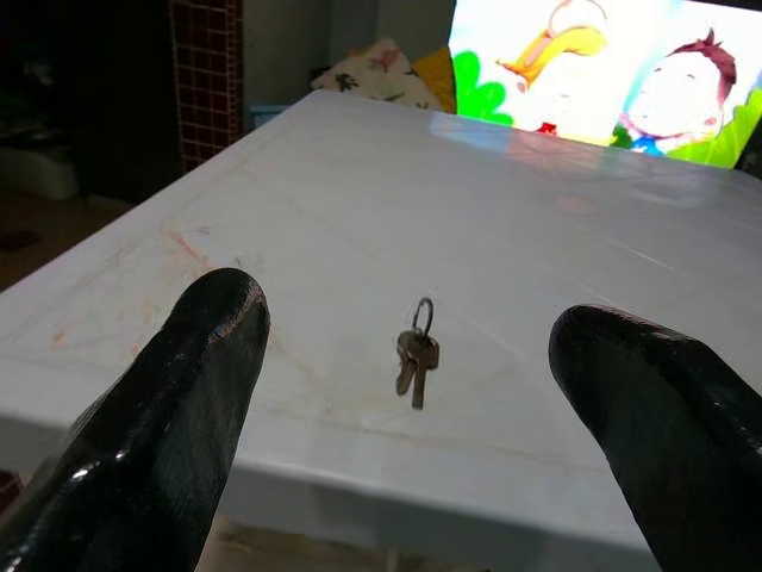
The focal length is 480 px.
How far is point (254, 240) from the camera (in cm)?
37.1
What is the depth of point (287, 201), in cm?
43.9
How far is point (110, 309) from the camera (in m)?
0.277
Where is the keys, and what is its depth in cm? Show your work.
Position in the image: (414, 353)
Edge pixels: (396, 352), (438, 353)
Span in the image = sqrt((438 - 396)**2 + (353 - 352)**2) = 42 px
Physical span ~ 2.5 cm
Distance = focal length * physical span / span in the image = 480 * 2.5 / 42 = 28.6 cm
